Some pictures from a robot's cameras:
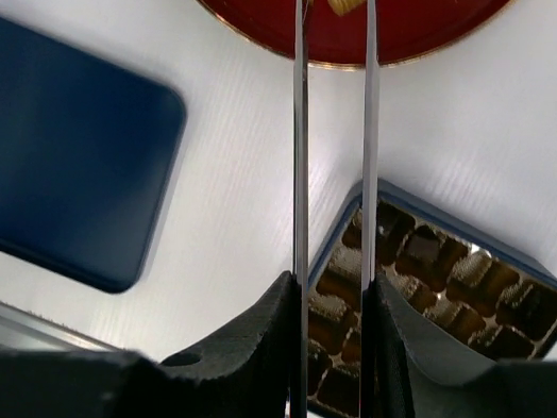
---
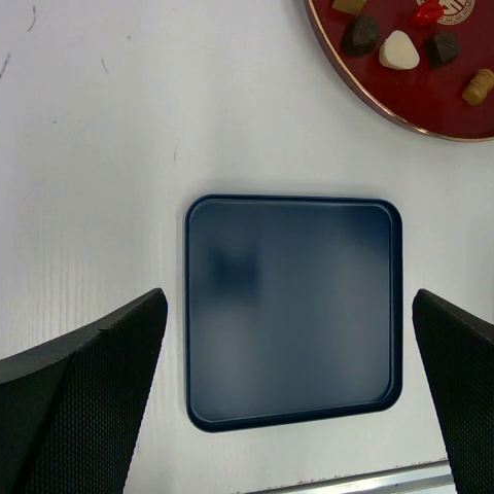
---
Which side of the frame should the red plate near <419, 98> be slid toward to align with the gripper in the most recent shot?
Left
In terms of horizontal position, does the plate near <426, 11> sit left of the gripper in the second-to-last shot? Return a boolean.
False
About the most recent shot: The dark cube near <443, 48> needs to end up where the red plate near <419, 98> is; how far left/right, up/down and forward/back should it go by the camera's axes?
Left: 0.018m, down: 0.040m, forward: 0.011m
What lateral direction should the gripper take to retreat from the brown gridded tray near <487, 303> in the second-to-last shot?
Left
